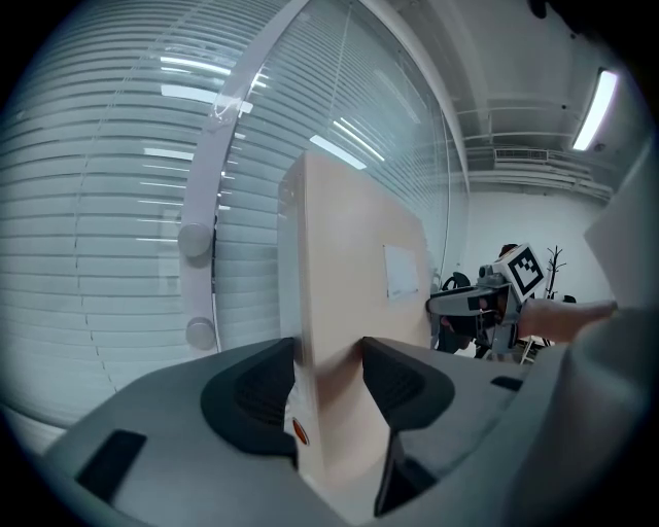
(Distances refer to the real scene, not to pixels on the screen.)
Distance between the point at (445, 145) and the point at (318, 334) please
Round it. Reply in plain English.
About 138 centimeters apart.
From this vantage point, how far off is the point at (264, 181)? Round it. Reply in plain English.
Its depth is about 19 centimeters.
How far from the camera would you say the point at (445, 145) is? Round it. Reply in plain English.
The depth is 78 centimeters.
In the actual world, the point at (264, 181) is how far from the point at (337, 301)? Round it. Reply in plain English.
They're about 19 centimeters apart.
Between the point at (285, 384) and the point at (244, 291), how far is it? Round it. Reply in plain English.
My estimate is 15 centimeters.
